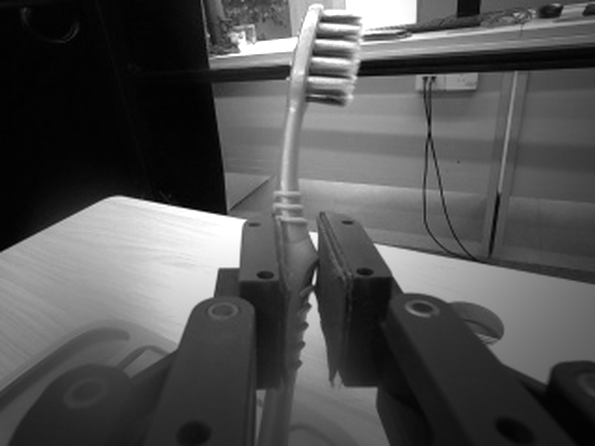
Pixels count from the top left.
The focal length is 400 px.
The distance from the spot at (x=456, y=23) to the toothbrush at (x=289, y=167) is 157.5cm.
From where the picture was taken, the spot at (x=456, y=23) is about 143.1cm away.
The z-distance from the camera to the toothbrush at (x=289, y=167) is 11.4cm.
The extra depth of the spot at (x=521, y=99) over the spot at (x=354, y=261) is 115.1cm.
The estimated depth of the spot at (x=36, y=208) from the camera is 113.9cm.
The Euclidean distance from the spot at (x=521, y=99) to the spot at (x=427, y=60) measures 45.7cm.
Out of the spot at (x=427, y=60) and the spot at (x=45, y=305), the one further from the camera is the spot at (x=427, y=60).
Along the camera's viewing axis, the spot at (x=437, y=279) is 37.5cm out.
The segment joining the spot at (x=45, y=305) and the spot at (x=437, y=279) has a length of 38.8cm.
